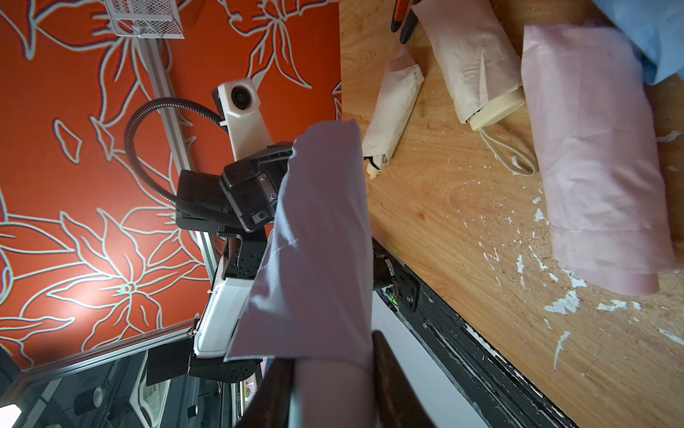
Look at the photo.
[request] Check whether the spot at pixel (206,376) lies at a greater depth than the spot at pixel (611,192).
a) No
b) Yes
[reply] b
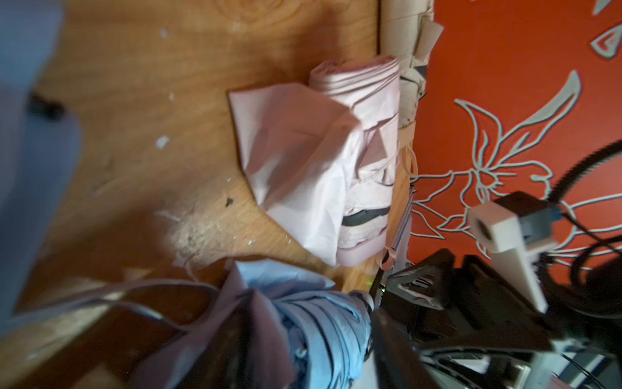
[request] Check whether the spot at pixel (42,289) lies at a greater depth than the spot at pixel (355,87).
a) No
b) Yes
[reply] a
